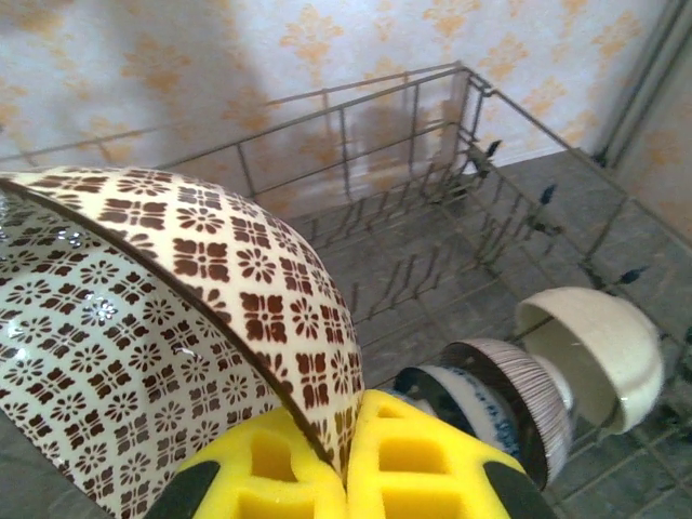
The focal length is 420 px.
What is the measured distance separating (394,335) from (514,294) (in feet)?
0.466

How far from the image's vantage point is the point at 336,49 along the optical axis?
413mm

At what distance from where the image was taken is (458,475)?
0.200 ft

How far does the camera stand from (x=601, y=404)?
31.7 centimetres

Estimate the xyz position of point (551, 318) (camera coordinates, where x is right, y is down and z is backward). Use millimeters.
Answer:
(161, 50, -337)

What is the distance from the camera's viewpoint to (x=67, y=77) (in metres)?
0.364

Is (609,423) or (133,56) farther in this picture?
(133,56)

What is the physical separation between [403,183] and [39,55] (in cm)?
39.6

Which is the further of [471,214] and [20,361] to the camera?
[471,214]

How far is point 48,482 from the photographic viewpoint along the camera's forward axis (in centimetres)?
37.4

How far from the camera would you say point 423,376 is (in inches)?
11.60

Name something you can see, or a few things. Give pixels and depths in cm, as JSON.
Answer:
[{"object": "brown-patterned bowl", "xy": [162, 324], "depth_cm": 14.0}, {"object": "patterned bowl", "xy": [87, 357], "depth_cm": 13.3}, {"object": "blue bowl", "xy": [470, 411], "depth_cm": 26.7}, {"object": "cream bowl", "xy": [600, 351], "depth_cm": 27.7}, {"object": "striped bowl", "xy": [532, 402], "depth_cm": 26.1}]

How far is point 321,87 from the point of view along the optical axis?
439mm

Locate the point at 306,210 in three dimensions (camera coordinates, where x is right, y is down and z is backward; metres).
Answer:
(-0.058, -0.060, -0.559)

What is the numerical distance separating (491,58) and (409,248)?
23.2 cm

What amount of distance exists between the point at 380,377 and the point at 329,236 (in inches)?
7.66

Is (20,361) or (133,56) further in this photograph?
(133,56)

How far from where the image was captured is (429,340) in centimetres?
44.0
